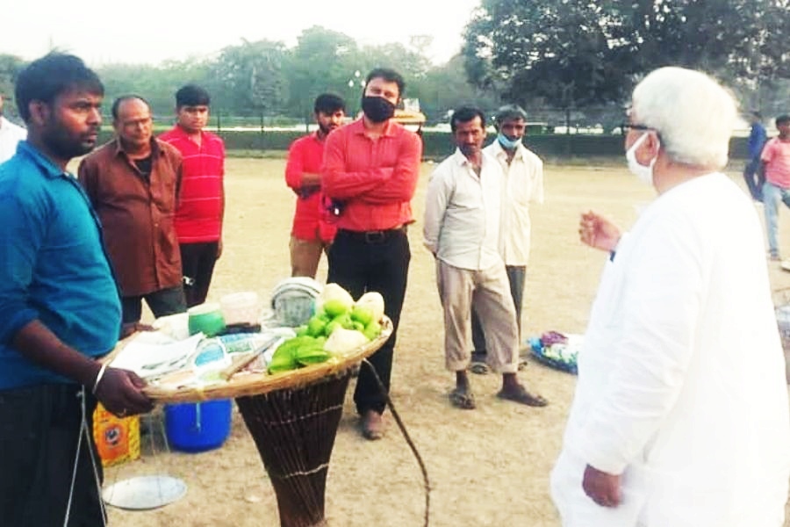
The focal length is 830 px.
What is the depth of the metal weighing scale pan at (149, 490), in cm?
385.9
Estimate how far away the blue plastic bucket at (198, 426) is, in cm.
432.0
